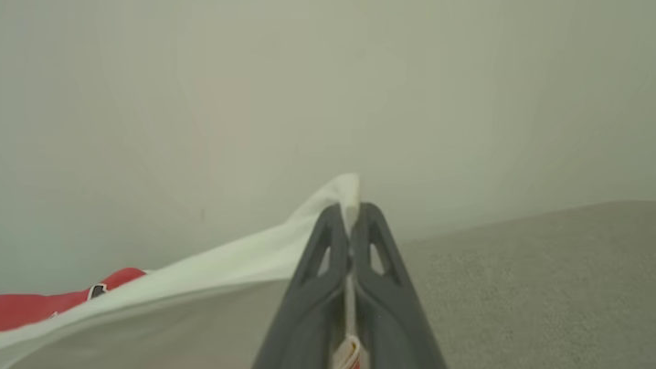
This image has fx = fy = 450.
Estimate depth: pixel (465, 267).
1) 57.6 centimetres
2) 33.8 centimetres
2

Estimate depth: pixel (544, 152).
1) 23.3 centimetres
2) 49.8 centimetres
2

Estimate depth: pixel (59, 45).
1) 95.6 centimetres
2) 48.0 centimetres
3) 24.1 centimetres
2

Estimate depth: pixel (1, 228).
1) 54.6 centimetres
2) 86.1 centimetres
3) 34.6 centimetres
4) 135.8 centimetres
1

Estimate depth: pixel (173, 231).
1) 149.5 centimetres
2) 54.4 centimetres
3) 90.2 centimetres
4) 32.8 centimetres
2

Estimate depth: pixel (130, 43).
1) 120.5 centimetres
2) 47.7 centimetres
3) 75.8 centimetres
2

